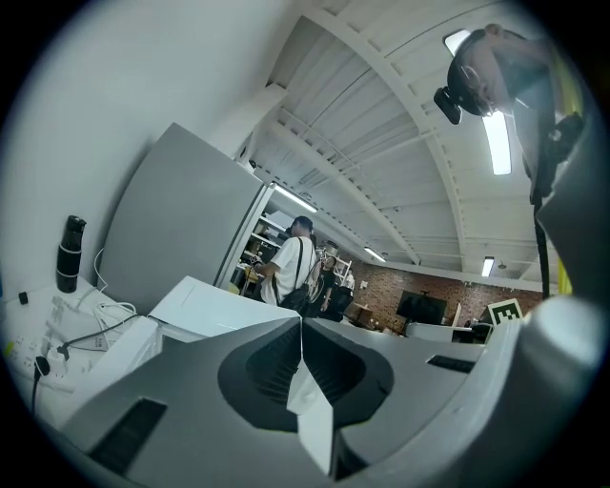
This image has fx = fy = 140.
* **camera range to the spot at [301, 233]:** 1.27 metres.
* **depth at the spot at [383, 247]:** 4.52 metres.
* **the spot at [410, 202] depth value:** 2.14 metres.
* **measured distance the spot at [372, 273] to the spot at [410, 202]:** 3.65 metres.
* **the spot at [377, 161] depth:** 1.73 metres.
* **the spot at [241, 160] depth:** 1.53 metres.
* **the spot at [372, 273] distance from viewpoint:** 5.21 metres.
